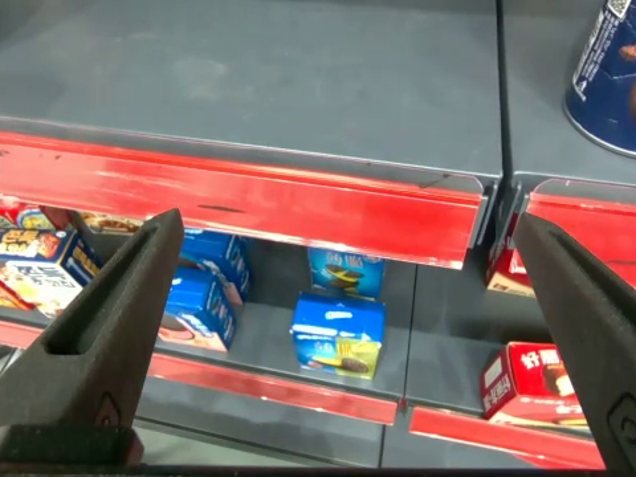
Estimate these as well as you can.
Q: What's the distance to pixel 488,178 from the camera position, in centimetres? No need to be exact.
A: Somewhere near 19 centimetres.
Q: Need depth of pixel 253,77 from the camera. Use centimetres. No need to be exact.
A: The depth is 24 centimetres.
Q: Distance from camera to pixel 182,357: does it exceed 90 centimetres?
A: No
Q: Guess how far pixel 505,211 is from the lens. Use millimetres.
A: Somewhere near 202 millimetres.
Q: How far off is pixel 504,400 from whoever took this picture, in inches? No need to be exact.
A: I'd say 18 inches.
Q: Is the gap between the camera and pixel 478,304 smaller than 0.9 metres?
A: Yes
